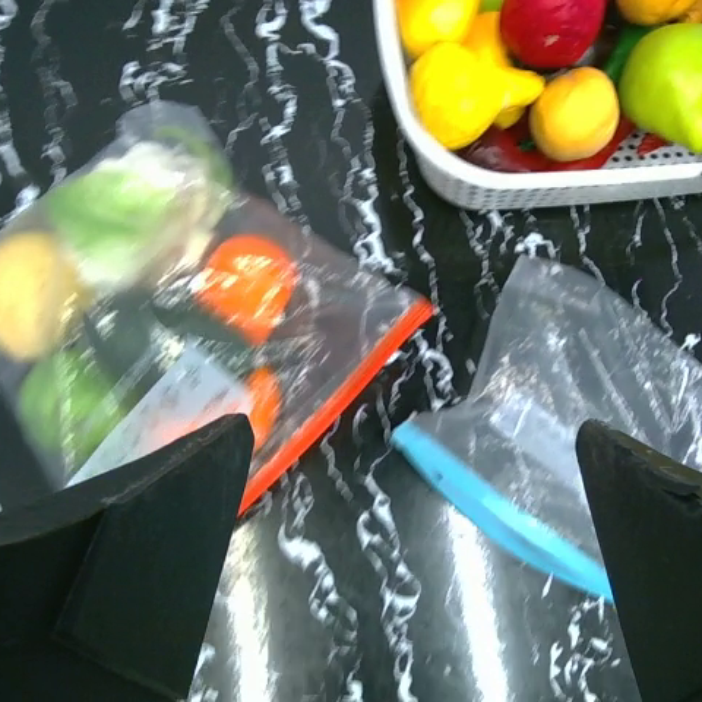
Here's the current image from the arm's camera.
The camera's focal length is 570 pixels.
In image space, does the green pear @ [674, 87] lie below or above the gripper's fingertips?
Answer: Above.
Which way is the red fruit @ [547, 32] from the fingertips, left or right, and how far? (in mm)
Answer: Right: 80 millimeters.
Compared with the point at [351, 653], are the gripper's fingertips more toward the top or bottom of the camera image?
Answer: Top.
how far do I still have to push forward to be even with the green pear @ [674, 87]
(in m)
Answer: 0.31 meters.
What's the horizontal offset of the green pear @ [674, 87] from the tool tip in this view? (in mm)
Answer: Right: 172 millimeters.
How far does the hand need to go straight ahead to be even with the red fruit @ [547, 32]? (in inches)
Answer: 12 inches.
